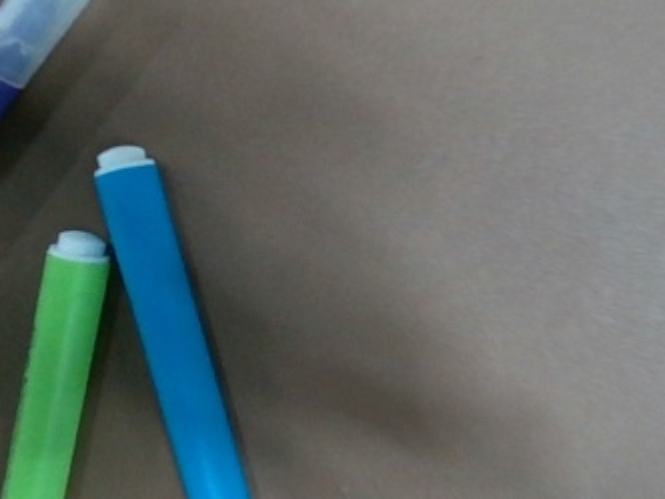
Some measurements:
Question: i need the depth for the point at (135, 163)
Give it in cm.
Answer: 19cm

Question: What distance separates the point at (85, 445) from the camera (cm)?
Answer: 20cm

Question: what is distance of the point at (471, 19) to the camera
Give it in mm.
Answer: 185mm

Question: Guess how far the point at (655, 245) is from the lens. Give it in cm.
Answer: 18cm

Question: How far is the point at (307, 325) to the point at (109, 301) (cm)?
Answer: 5cm

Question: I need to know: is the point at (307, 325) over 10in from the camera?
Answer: no

